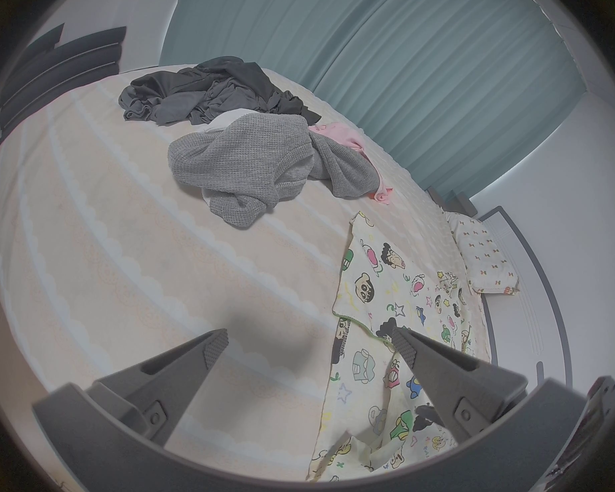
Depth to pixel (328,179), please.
0.366m
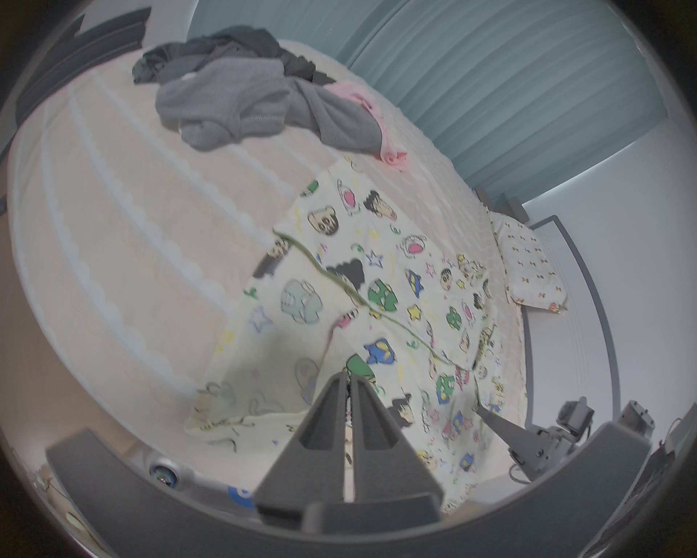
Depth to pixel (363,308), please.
0.217m
